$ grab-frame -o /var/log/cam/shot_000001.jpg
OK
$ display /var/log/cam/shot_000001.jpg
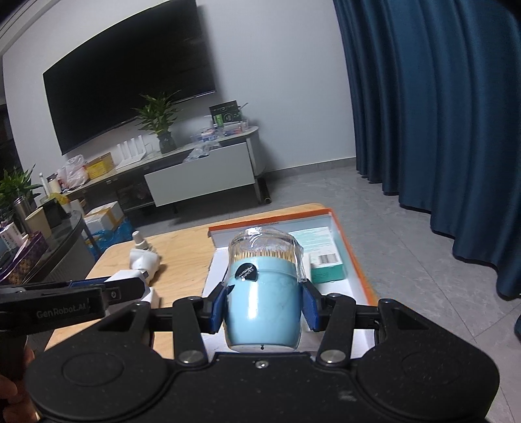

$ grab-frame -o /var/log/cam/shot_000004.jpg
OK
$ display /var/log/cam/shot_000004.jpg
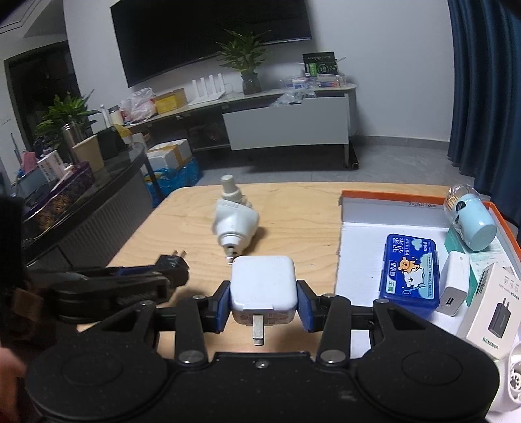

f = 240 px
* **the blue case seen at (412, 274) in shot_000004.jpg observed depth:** 0.6 ft.
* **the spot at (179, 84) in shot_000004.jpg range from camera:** 4.7 ft.
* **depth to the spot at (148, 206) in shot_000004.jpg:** 2.5 ft.
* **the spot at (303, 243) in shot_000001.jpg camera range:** 1.2 ft.
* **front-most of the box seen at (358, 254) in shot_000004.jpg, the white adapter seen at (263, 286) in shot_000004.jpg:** The white adapter.
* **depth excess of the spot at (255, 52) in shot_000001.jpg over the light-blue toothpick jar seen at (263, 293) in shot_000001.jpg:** 3.9 ft.
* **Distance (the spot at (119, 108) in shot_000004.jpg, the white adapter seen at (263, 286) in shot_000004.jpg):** 5.9 ft.
